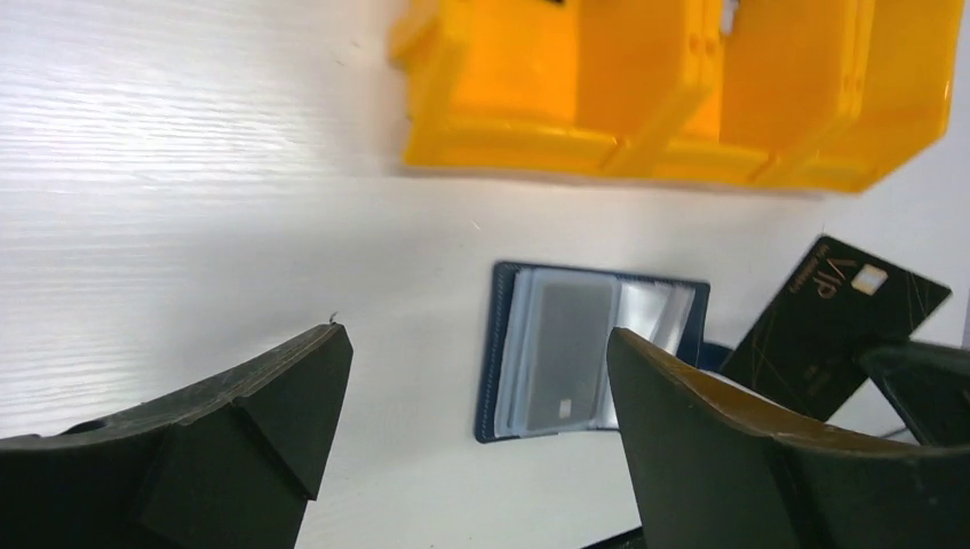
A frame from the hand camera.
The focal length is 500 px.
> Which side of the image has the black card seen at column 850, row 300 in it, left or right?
right
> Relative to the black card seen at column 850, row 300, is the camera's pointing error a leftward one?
yes
